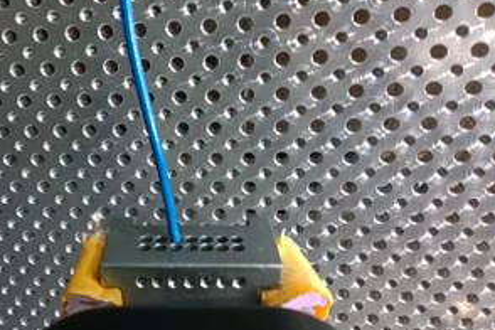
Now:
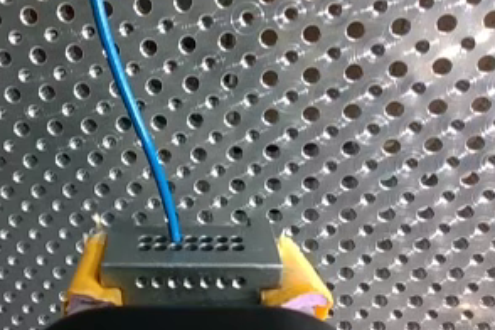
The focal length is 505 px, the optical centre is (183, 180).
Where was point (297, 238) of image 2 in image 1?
[301, 236]
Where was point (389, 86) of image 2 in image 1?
[387, 104]
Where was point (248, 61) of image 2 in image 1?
[263, 78]
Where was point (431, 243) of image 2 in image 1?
[421, 244]
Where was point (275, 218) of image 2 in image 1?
[282, 217]
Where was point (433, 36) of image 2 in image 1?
[426, 62]
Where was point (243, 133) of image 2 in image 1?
[256, 141]
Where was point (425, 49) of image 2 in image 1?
[419, 73]
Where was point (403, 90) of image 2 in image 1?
[399, 107]
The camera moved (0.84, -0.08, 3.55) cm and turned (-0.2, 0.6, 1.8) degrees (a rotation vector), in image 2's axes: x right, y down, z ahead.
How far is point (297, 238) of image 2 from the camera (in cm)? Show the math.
Match in image 1: (301, 236)
Lens distortion: small
Without the rotation = (301, 236) rotated by (0.2, -0.6, -1.8) degrees = (297, 230)
Disparity in y = 230 - 238 = -8 px, too small to triangulate
Estimated depth ≈ 29.5 cm
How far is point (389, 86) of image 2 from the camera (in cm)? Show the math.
Match in image 1: (387, 104)
Lens distortion: small
Without the rotation = (387, 104) rotated by (0.2, -0.6, -1.8) degrees = (378, 96)
Disparity in x = 378 - 389 = -11 px
Pixels from centre = 378 - 183 = 195 px
Depth = (focal length × move right - pixels from centre × move ahead) / disparity = (505 × 0.84 - 195 × 3.55) / (-11) = (424.2 - 692.25) / (-11) = -268.05 / (-11) = 24.4 cm
